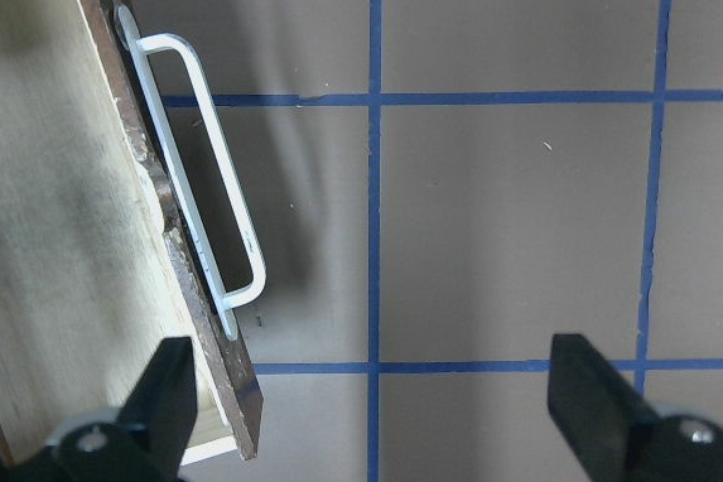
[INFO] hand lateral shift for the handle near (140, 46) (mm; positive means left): +123
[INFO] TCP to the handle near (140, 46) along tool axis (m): 0.19
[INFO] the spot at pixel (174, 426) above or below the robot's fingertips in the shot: below
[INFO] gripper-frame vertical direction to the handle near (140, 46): up
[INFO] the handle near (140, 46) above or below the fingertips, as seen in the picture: above
